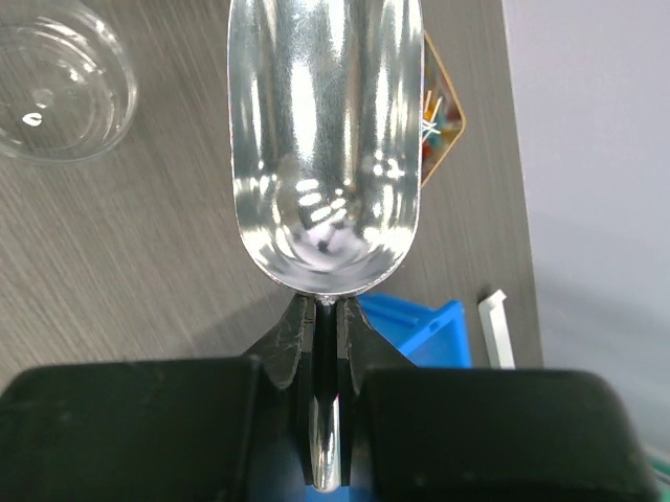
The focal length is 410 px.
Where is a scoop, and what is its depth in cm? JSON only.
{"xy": [325, 157], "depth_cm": 12.0}
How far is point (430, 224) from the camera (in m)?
0.477
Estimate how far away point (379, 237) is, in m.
0.126
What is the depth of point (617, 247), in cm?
53.0
